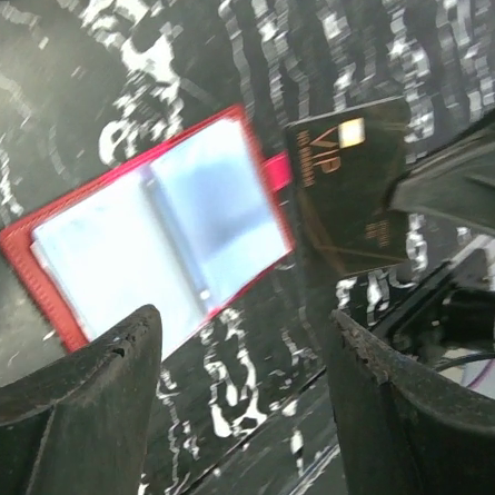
**Which of the gripper's sides, right or left, faces away from the dark VIP credit card at (346, 149) from the wrist camera's view?**
left

**Which side of the photo is the red card holder at (16, 240) not on, right or left?**
right

